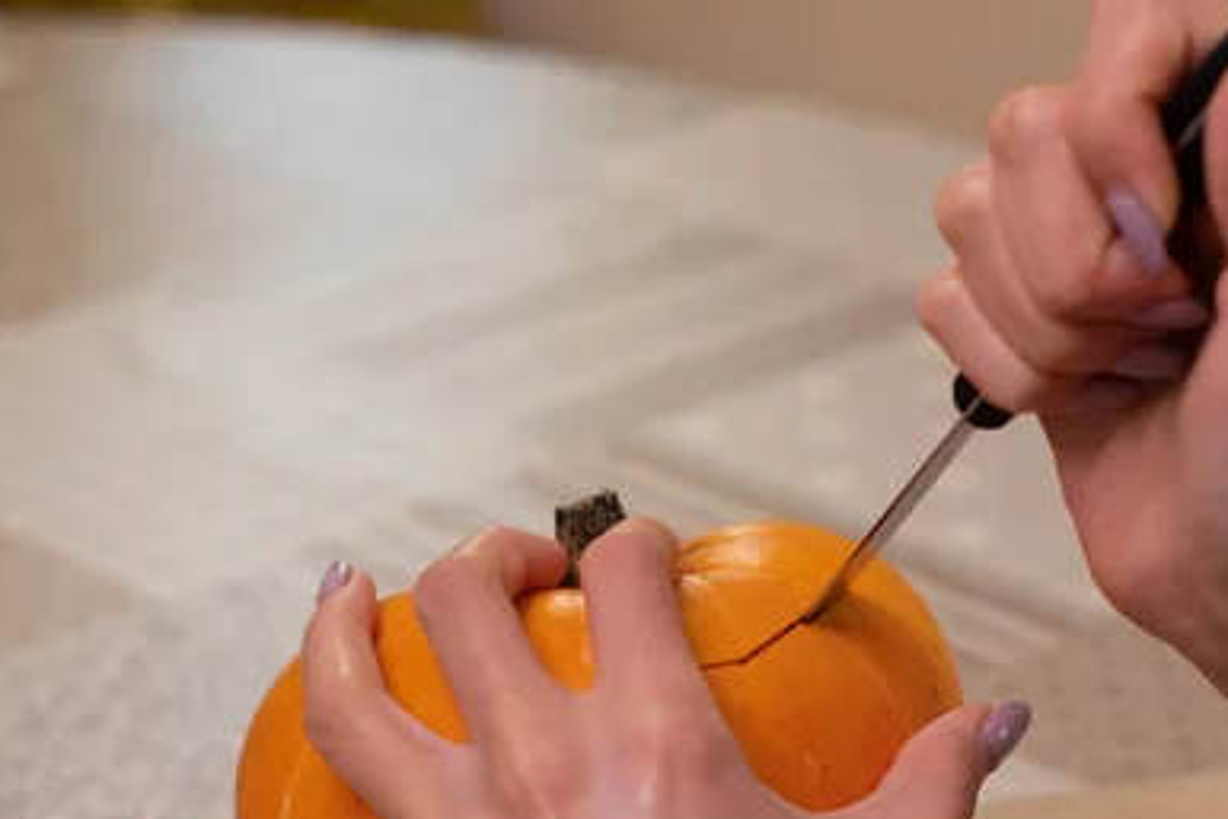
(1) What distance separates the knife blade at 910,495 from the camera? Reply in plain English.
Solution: Around 800 mm.
